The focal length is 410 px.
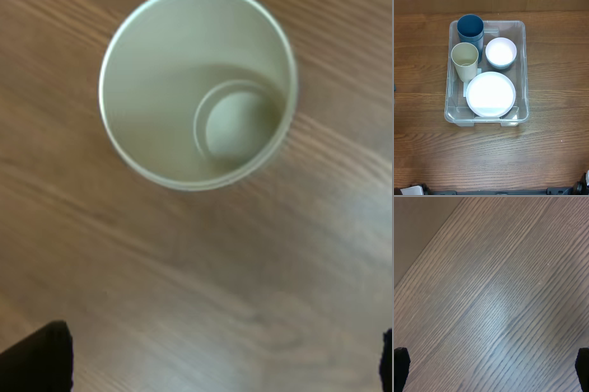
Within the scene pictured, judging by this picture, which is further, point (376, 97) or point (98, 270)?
point (98, 270)

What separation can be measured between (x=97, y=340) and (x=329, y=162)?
260 millimetres

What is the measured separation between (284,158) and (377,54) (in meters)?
0.11

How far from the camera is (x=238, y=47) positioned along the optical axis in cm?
25.2

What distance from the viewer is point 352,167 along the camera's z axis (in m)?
0.32

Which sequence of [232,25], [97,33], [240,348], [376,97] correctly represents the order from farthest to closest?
[97,33] > [240,348] > [376,97] > [232,25]

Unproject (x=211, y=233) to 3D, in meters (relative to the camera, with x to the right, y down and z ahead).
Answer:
(0.014, 0.032, 0.355)

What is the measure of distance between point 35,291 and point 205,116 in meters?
0.23

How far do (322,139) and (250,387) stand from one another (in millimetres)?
218

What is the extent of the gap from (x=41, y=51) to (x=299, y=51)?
0.23 metres

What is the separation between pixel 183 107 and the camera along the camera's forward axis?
0.27 meters

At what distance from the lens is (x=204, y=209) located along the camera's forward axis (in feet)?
1.17

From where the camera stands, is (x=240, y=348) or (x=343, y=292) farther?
(x=240, y=348)

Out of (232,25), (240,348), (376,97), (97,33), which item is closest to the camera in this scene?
(232,25)

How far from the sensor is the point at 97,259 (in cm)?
38.3

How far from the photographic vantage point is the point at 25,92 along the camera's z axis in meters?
0.40

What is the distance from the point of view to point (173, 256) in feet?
1.20

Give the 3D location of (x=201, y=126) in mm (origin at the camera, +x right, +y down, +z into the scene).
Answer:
(5, -56, 337)

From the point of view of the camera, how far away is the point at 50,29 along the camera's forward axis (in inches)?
15.35

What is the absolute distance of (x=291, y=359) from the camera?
1.115 ft

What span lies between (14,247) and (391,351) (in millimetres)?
383

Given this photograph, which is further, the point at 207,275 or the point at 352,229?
the point at 207,275

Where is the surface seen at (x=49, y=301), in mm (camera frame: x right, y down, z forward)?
(-136, 98, 397)
